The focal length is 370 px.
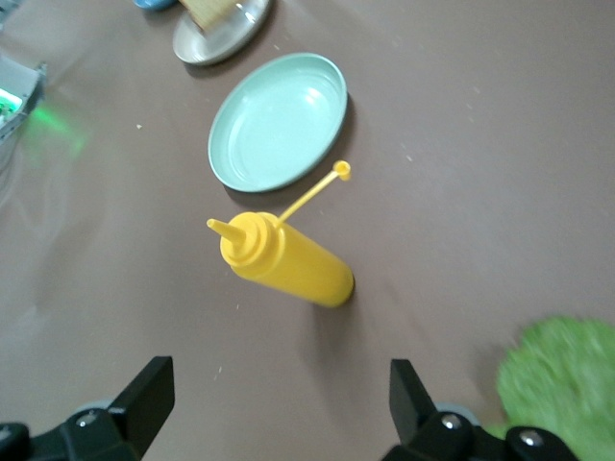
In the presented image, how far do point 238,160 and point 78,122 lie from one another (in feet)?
1.666

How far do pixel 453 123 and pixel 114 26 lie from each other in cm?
87.5

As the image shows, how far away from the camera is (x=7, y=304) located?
0.642 meters

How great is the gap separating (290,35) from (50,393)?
0.612 meters

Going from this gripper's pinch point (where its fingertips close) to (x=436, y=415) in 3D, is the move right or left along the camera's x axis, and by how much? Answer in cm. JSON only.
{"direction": "right", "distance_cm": 4.8}

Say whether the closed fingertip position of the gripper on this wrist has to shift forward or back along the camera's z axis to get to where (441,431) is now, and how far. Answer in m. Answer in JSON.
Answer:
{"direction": "back", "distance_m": 0.064}

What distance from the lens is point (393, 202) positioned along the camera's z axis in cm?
37.1

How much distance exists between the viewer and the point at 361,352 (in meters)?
0.332

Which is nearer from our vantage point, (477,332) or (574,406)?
(574,406)

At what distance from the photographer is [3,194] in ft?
2.694

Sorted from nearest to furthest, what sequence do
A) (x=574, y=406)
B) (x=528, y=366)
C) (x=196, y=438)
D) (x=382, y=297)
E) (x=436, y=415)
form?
(x=436, y=415)
(x=574, y=406)
(x=528, y=366)
(x=382, y=297)
(x=196, y=438)

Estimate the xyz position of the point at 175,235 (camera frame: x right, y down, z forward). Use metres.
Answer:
(-0.183, 0.005, 0.505)

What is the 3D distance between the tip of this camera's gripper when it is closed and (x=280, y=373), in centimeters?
21.3

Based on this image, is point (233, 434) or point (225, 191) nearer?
point (233, 434)

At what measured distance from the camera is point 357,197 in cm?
39.3

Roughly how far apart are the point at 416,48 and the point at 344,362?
0.356m

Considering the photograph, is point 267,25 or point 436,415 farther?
point 267,25

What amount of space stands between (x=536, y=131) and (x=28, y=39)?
145.8 cm

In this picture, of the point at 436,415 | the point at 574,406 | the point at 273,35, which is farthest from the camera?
the point at 273,35

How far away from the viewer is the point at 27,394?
1.739 ft

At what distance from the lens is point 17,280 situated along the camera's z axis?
0.656 metres

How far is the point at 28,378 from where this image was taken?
0.542m

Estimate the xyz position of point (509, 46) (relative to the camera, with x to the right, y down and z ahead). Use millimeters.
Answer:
(203, -189, 374)

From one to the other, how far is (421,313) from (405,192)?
12.0 centimetres

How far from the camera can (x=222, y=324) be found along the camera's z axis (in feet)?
1.362

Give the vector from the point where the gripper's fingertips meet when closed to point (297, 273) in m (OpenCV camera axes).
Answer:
(0.002, -0.030, 0.101)

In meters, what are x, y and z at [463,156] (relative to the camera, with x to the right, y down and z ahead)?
(0.147, -0.073, 0.354)
